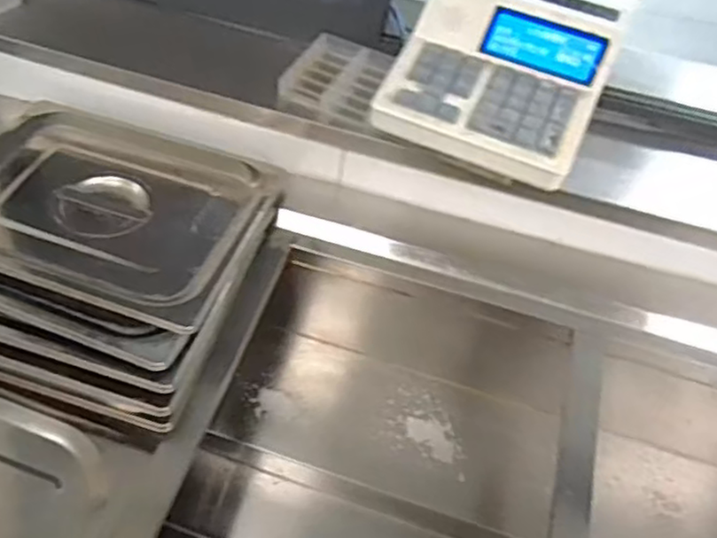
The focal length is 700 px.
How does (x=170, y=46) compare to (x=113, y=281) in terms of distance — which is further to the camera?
(x=170, y=46)

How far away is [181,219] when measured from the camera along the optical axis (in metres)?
1.066

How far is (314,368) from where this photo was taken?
86.9 cm

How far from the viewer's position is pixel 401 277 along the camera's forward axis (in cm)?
77.5

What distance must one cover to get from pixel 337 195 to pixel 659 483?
0.497m

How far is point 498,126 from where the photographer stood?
70.2 cm

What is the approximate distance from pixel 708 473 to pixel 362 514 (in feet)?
1.329

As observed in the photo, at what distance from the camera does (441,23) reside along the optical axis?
2.522 feet

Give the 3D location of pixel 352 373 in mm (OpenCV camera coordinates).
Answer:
(-9, 129, 859)

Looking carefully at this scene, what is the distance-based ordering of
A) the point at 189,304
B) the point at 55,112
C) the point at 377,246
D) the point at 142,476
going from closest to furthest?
the point at 142,476
the point at 189,304
the point at 377,246
the point at 55,112

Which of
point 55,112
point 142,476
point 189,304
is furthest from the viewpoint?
point 55,112

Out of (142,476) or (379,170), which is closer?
(142,476)

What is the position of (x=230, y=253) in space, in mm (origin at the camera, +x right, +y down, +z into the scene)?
(-130, -15, 697)

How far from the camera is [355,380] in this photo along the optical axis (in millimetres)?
854

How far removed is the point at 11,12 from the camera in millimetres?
843

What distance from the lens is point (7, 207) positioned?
0.703 metres

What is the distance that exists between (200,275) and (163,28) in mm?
380

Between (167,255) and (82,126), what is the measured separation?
0.852 ft

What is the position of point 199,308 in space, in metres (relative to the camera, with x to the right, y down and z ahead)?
(-0.148, 0.037, 0.638)

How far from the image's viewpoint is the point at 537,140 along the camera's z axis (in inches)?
27.55

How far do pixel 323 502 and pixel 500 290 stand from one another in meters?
0.311

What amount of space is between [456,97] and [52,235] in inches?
17.04

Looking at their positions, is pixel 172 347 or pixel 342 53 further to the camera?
pixel 342 53
